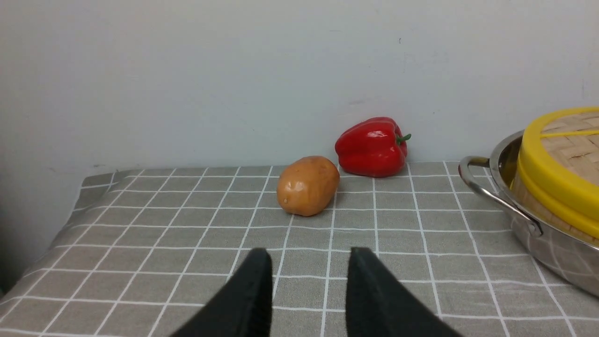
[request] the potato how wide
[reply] ~6.8 cm
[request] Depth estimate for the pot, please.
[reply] ~37.1 cm
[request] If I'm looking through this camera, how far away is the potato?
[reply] ~46.2 cm
